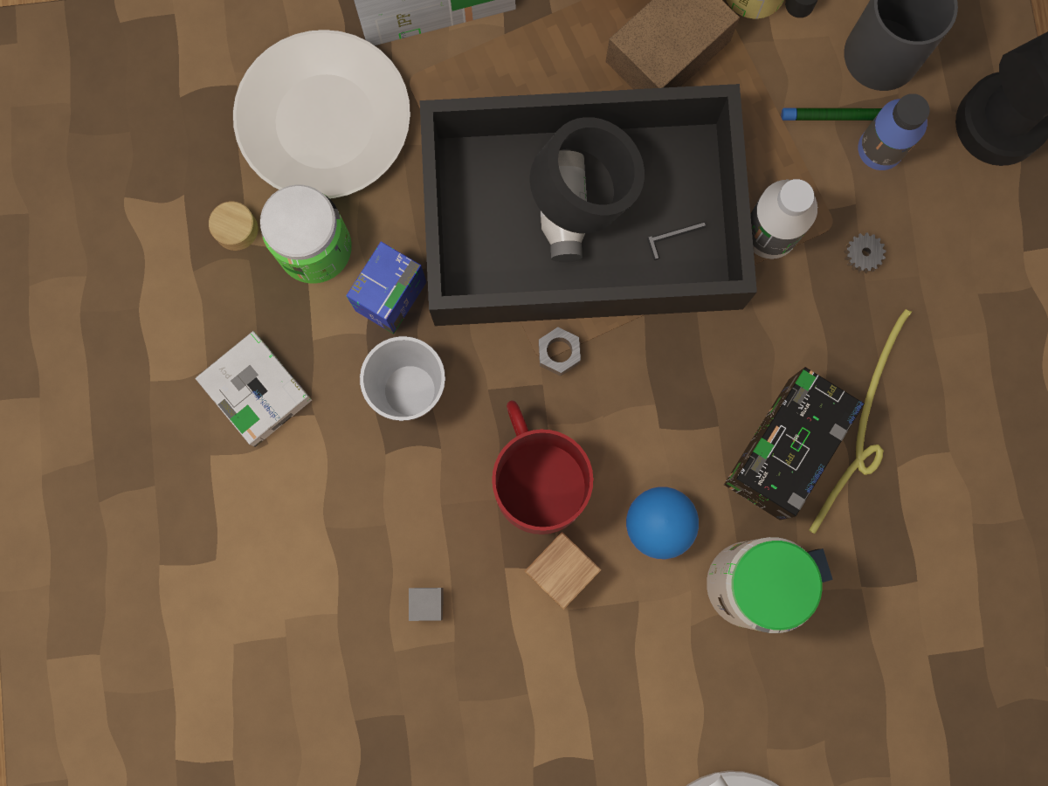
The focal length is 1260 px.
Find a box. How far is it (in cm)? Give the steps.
Position in the image: (253, 389)
Endpoints: (224, 354), (282, 424)
Apparent span = sqrt((282 - 224)^2 + (424 - 354)^2) = 91 px
Physical span: about 8.7 cm
Depth = focal length * physical span / apparent span = 1260 * 8.7 / 91 = 120.5 cm
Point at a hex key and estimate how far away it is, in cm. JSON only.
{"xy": [670, 235], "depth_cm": 123.1}
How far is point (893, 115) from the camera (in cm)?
116.1
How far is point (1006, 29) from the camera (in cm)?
127.3
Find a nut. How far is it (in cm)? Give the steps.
Position in the image: (563, 338)
Endpoints: (557, 327), (561, 374)
Apparent span = sqrt((561 - 557)^2 + (374 - 327)^2) = 47 px
Physical span: about 4.5 cm
Depth = focal length * physical span / apparent span = 1260 * 4.5 / 47 = 120.6 cm
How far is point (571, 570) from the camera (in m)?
1.146
